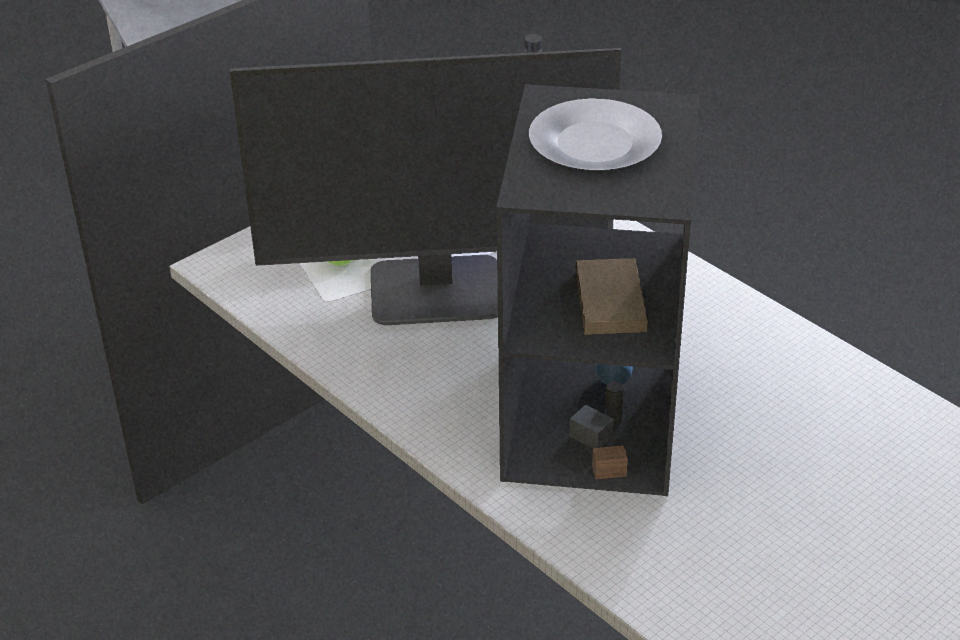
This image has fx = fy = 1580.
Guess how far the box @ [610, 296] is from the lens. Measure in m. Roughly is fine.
2.2
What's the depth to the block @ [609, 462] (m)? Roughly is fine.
2.3
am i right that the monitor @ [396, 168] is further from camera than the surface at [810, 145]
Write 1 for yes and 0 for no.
0
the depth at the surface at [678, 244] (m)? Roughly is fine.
2.3
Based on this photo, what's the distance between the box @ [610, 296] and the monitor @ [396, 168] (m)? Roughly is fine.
0.5
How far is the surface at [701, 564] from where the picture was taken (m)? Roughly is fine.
2.2
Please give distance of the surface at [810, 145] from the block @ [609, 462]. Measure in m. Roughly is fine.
2.4
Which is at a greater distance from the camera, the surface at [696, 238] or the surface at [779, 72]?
surface at [779, 72]
